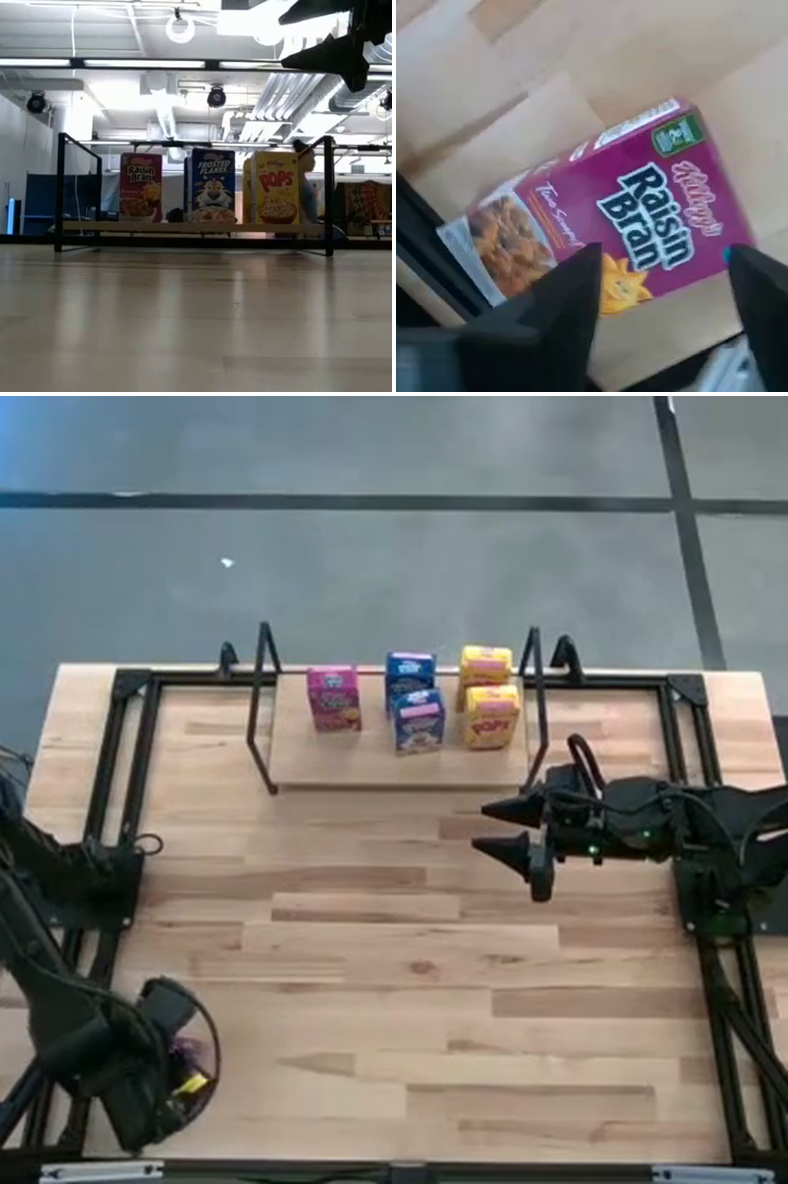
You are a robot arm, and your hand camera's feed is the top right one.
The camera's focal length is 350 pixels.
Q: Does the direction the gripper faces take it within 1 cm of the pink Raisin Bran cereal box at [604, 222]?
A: nope
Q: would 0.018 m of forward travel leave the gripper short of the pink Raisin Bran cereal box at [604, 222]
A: yep
